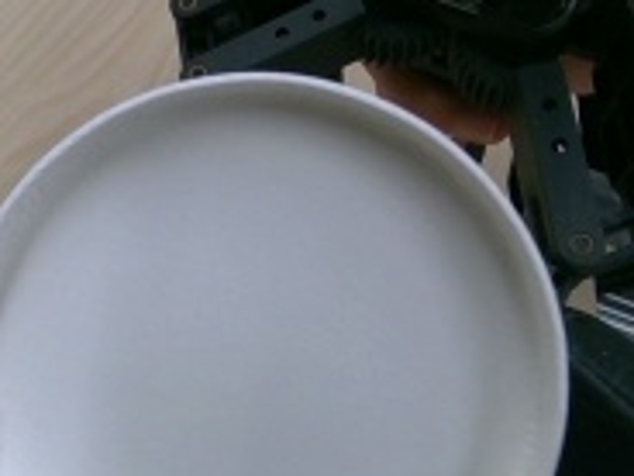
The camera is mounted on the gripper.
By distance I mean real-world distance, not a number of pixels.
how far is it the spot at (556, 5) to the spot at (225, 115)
13.8 centimetres
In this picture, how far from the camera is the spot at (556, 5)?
18.9 centimetres
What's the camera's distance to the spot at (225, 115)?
7.4 centimetres
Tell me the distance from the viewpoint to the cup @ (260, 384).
7.5 centimetres
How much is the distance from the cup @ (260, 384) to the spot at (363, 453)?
1.3 centimetres
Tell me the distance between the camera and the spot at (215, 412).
7.5 centimetres
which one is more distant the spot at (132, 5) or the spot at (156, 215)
the spot at (132, 5)
